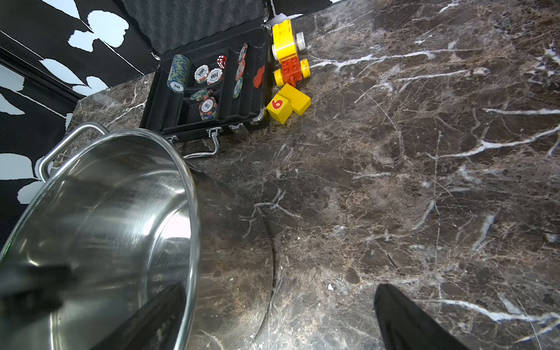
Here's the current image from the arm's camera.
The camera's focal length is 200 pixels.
Query: Would the hand remain short of the pot at [144, 225] following a 10 inches forward move along its axis? Reply YES or NO.
Result: NO
Query: Is the pot at [144, 225] leftward or rightward of the gripper?
Result: left
